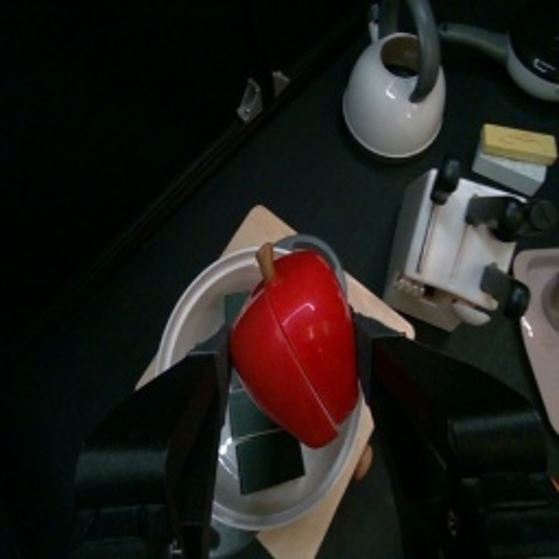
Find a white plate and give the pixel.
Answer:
(193, 332)

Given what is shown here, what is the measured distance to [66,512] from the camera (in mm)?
309

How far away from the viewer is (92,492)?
0.068 m

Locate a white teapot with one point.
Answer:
[396, 99]

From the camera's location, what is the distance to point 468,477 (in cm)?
7.2

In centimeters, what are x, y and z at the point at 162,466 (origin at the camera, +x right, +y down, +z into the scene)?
(-2.4, 2.8, 6.9)

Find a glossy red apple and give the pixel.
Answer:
[291,328]

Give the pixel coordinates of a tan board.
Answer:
(263, 228)

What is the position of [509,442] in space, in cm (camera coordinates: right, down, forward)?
(4.9, 2.6, 7.2)

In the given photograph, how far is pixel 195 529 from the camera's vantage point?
9.8 cm

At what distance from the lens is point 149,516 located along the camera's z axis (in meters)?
0.069

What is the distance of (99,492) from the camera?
68mm

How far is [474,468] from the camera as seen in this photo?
0.072 m

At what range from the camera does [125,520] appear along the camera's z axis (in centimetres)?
6.8
